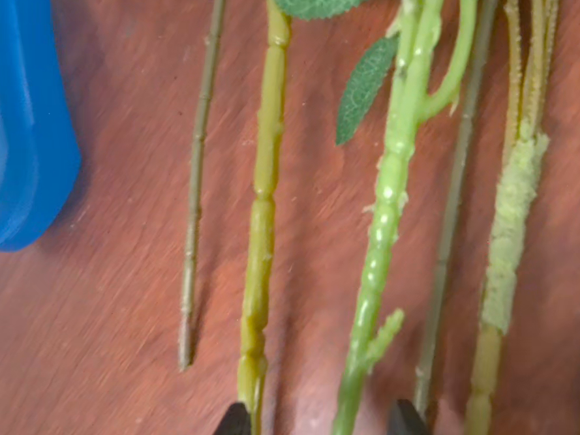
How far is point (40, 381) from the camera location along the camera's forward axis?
189mm

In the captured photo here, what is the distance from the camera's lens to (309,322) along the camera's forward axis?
136mm

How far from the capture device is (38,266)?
0.204 m

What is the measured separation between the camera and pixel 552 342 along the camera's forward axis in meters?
0.104

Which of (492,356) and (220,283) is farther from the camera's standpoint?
(220,283)

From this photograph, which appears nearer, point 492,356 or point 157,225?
point 492,356

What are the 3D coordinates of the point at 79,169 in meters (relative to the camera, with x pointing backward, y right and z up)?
(-0.204, -0.094, 0.021)

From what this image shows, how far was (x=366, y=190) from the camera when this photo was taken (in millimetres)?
134

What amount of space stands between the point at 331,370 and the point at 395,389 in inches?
0.75

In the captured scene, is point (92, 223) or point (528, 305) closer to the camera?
point (528, 305)

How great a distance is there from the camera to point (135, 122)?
19.2 cm

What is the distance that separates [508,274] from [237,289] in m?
0.085

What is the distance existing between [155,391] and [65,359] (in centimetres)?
4.9

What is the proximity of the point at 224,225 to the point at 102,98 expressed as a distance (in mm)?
97

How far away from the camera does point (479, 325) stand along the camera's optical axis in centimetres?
10.7

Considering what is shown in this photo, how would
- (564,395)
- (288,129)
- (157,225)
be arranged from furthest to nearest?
(157,225), (288,129), (564,395)

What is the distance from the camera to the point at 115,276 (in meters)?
0.180

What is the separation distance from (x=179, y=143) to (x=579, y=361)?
0.483ft

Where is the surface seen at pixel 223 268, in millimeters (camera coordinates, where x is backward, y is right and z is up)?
(-155, -22, -16)

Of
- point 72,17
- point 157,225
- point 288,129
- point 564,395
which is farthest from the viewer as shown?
point 72,17

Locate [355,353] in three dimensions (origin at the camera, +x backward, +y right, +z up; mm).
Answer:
(-97, 14, -27)

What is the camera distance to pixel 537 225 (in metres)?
0.109

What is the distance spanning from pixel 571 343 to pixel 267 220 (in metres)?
0.082
